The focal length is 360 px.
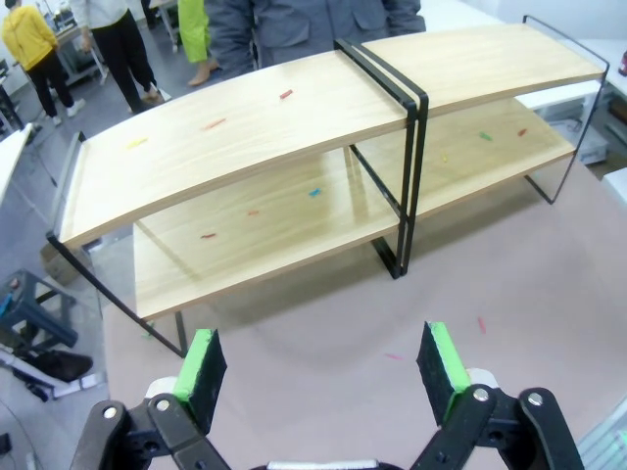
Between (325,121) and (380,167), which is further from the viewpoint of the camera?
(380,167)

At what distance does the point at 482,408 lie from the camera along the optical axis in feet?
0.266

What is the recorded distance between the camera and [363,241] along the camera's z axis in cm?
49.4

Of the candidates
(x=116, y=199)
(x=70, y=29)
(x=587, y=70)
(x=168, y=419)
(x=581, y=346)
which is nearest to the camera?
(x=168, y=419)

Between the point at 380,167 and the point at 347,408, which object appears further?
the point at 380,167

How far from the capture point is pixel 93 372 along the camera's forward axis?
4.807ft

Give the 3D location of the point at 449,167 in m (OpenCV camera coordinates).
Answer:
(0.222, -0.118, 0.544)

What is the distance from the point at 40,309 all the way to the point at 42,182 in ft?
5.370

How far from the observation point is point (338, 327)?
583 mm

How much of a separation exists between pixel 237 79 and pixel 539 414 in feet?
1.590

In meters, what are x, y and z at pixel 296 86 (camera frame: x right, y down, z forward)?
(-0.021, -0.190, 0.411)

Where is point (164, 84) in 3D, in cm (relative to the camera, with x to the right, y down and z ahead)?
(-132.7, -138.4, 276.0)

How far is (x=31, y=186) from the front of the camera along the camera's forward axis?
2426mm

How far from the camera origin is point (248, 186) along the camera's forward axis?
58.0cm

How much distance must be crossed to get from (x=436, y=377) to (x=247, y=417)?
0.488m

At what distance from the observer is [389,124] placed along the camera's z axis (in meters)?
0.351

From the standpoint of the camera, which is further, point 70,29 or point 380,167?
point 70,29

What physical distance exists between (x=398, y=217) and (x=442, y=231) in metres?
0.210

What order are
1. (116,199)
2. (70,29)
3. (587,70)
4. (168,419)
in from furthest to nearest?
(70,29) → (587,70) → (116,199) → (168,419)

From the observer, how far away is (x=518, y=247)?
2.030 ft

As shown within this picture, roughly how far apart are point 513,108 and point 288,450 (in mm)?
759

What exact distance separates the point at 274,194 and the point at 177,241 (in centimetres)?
17.1

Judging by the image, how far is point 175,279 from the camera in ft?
1.601
